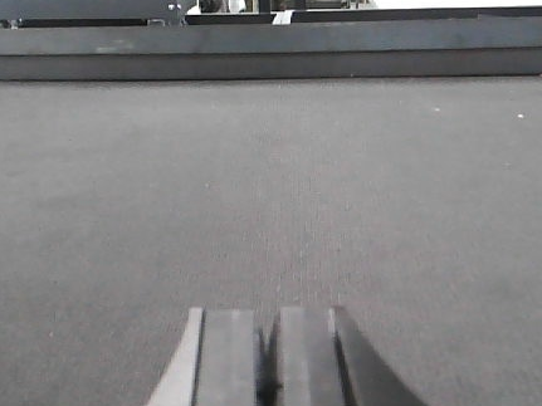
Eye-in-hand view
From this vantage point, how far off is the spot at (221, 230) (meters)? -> About 0.487 meters.
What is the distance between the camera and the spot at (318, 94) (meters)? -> About 0.878 meters.
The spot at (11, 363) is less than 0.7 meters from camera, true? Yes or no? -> Yes.
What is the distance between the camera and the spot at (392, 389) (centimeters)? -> About 9.2 centimeters.
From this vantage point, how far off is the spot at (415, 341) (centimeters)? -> About 35.6 centimeters.
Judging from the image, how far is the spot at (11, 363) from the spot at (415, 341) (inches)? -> About 8.8 inches.
